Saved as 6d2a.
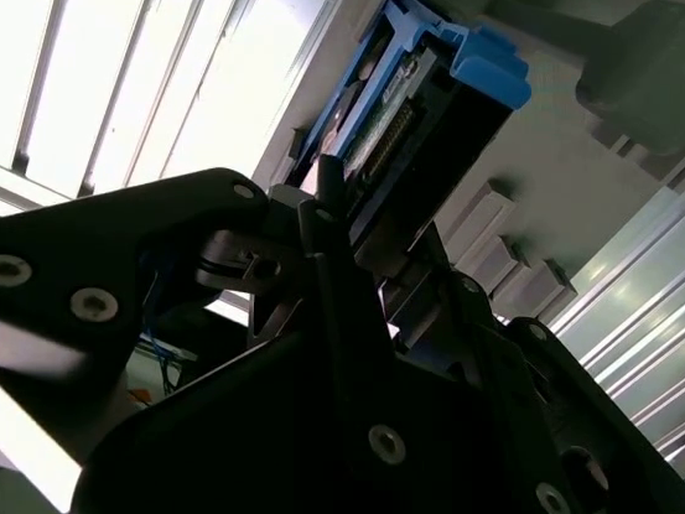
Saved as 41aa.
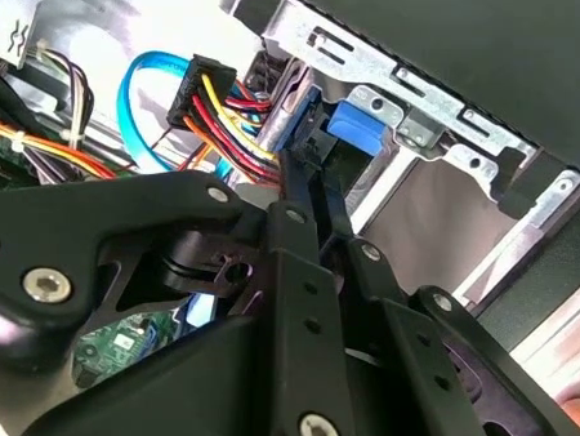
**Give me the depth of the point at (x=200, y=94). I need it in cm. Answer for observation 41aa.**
~16.0 cm

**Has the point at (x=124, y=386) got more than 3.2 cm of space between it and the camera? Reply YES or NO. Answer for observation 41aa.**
YES

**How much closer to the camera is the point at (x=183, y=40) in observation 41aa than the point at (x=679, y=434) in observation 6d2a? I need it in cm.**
11.0 cm

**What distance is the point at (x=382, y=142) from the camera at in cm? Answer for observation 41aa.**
~15.6 cm

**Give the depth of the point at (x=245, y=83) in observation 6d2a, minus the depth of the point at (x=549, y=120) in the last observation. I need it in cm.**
11.9 cm

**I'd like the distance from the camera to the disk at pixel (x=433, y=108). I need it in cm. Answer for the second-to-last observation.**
~11.1 cm

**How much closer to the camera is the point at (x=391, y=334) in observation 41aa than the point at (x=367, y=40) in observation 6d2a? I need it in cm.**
11.8 cm

